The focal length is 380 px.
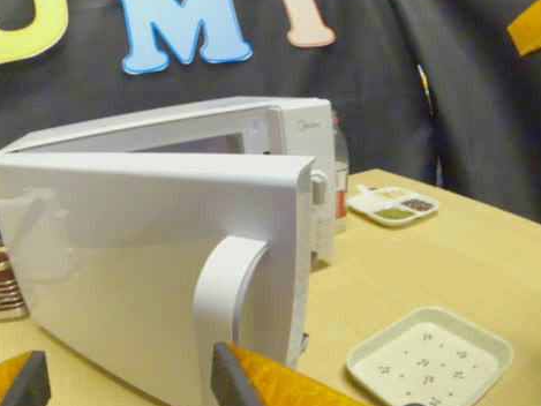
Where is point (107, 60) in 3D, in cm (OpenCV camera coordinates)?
(-36.5, -39.4, 76.0)

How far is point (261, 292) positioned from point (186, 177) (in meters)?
0.077

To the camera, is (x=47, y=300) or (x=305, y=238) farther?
(x=47, y=300)

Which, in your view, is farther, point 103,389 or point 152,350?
point 103,389

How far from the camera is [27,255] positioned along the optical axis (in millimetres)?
325

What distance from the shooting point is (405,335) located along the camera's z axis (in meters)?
0.398

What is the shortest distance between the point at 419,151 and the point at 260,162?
1.304 metres

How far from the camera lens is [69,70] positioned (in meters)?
0.711

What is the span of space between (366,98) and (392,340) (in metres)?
0.978

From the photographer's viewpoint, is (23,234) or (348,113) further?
(348,113)

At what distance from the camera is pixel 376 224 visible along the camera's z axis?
0.723 m

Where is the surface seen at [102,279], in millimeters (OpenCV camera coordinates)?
(-126, 70, 258)

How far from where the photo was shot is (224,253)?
173 millimetres

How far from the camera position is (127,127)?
0.393 metres

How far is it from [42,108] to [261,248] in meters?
0.766

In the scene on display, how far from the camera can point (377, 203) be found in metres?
0.793

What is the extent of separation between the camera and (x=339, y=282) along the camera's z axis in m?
0.530
